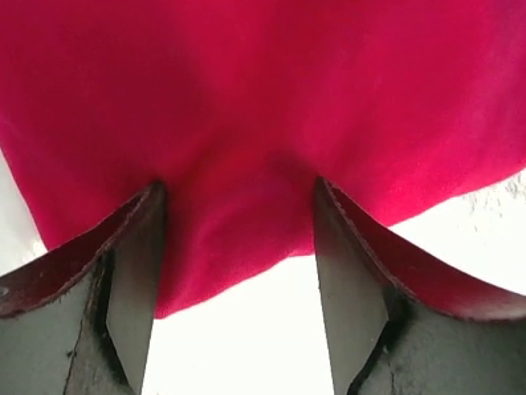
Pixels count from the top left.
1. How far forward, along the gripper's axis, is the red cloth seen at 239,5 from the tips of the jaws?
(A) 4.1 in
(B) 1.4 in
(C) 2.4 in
(B)
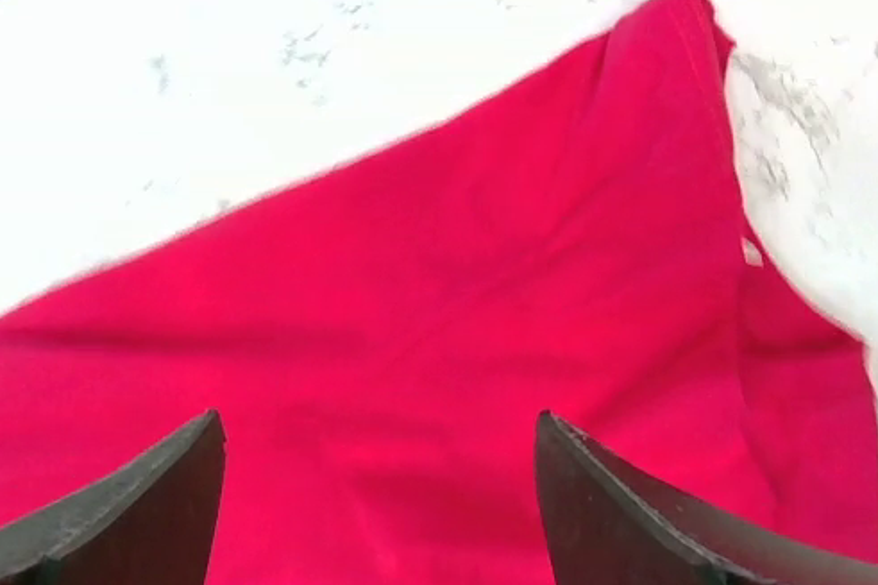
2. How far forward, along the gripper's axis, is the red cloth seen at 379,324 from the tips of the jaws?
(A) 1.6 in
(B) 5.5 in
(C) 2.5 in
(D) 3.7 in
(B)
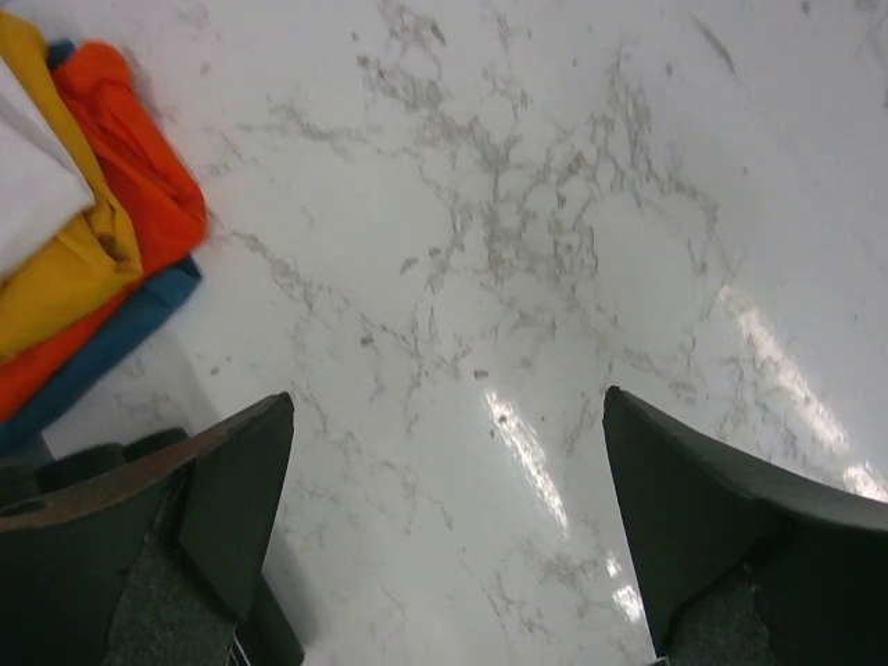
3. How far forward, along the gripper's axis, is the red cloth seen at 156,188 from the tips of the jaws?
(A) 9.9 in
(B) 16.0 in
(A)
